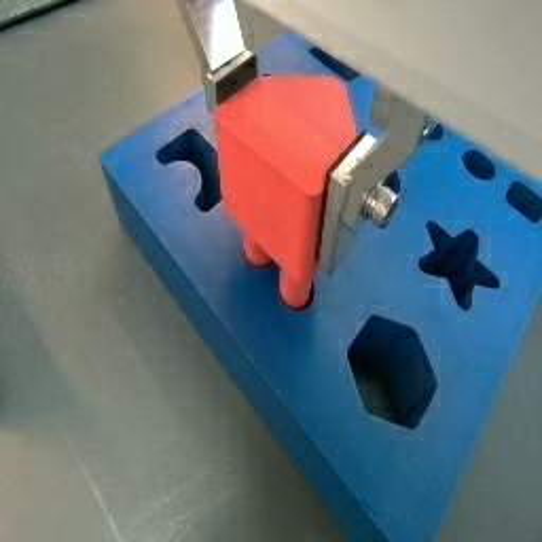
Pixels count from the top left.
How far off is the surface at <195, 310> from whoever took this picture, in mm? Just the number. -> 190
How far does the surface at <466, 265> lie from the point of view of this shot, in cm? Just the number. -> 19.7
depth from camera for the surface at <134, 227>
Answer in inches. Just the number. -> 8.4
